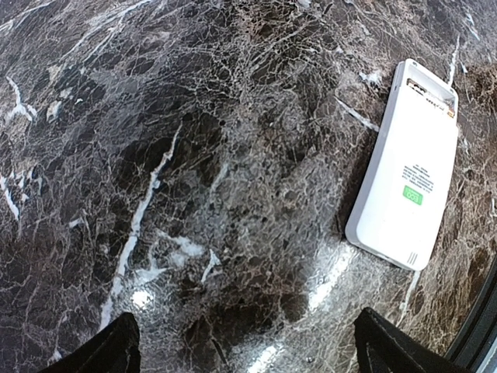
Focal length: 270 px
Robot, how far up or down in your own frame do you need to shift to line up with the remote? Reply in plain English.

Move 4.5 centimetres up.

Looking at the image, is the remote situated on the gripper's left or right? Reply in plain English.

Hmm, right.

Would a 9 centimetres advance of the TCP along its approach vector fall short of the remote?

no

